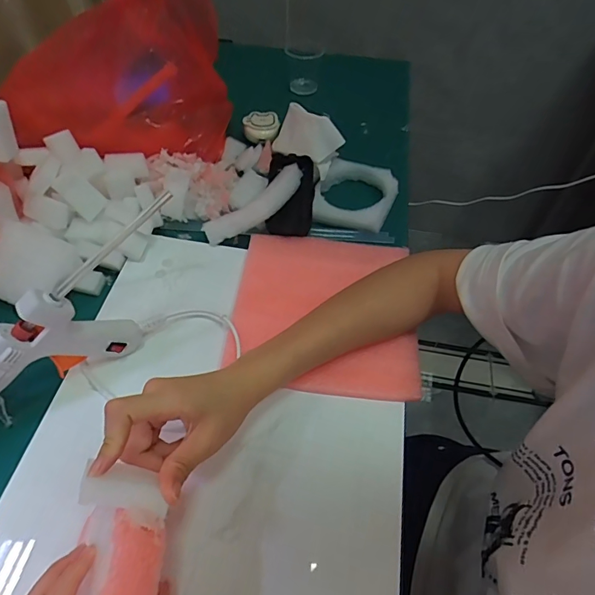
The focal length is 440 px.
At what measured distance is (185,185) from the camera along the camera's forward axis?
1.581 ft

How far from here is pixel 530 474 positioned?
0.337 metres

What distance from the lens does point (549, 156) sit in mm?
1256

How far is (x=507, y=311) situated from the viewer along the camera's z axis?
317 millimetres

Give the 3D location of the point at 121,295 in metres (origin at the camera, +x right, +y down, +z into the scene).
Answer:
(-0.180, -0.002, 0.445)

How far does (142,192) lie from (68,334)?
19.3 cm

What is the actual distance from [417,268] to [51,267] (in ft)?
1.124

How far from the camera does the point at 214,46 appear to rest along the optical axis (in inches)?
19.02

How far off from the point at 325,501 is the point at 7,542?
0.238 metres

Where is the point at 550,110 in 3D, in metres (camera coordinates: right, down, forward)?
(0.683, -0.506, 1.177)

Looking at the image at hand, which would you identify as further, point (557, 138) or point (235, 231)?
point (557, 138)

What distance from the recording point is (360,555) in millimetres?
317

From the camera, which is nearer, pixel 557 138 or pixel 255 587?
pixel 255 587

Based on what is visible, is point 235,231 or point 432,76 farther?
point 432,76

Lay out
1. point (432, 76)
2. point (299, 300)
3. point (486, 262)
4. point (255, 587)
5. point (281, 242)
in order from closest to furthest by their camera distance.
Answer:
point (255, 587)
point (486, 262)
point (299, 300)
point (281, 242)
point (432, 76)

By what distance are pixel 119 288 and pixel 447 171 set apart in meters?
1.131

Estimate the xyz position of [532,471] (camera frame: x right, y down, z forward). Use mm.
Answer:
(179, 132, 333)

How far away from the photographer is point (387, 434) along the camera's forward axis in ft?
1.201

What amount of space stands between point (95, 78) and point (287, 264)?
0.960 ft

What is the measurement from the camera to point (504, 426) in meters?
1.205

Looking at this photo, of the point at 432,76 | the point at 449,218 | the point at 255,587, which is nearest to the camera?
the point at 255,587

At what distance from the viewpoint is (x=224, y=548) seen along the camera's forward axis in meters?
0.313

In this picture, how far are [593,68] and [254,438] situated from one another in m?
1.184
